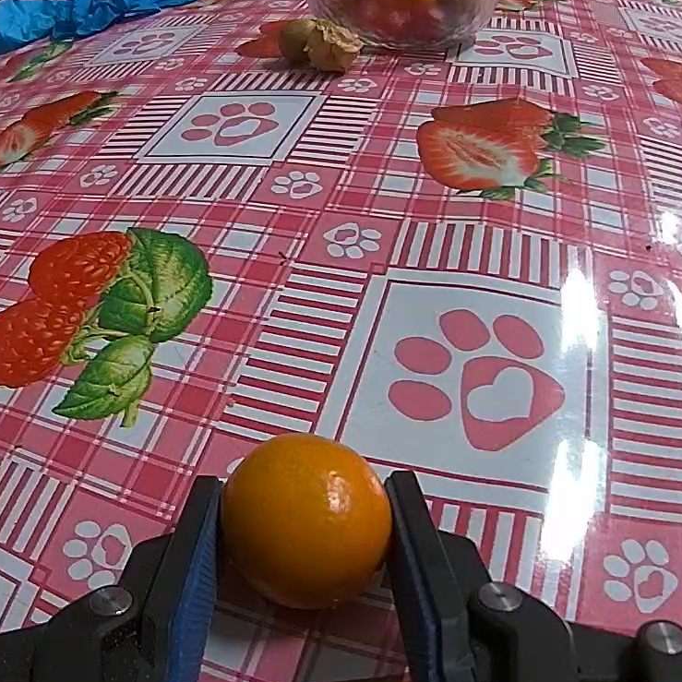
### Which object has less sideways clearance from the picture's right border, the small orange at pixel <307, 518> or the blue glove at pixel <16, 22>?
the small orange

### Printing this photo line by line beginning at the top, would the small orange at pixel <307, 518> start printing earlier than the blue glove?
no

### Reading the image from its left edge, does the small orange at pixel <307, 518> come later than the blue glove?
yes

